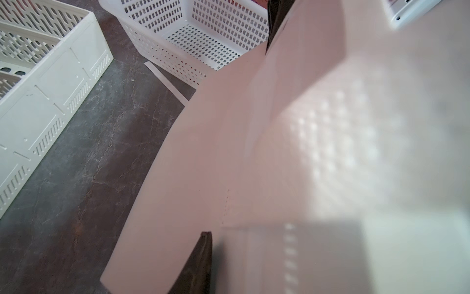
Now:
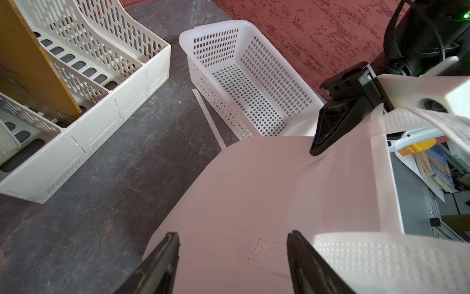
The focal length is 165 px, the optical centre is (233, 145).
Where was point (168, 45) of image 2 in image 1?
[90, 14]
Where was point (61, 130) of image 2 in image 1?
out of view
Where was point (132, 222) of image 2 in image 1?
[105, 217]
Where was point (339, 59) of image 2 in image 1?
out of view
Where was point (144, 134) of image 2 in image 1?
[98, 123]
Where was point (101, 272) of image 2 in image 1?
[81, 277]
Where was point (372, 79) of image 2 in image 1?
moved
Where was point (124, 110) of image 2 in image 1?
[62, 101]
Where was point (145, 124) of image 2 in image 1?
[97, 113]
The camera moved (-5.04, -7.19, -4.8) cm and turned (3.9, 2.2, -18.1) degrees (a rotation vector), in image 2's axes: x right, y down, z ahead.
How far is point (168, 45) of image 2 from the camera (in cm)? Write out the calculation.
Match in image 1: (90, 14)
Lens distortion: small, but non-square pixels can throw off triangulation
Depth ~ 34.5 cm
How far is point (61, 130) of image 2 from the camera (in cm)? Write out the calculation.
Match in image 1: out of view, so can't triangulate
Depth ~ 21.4 cm
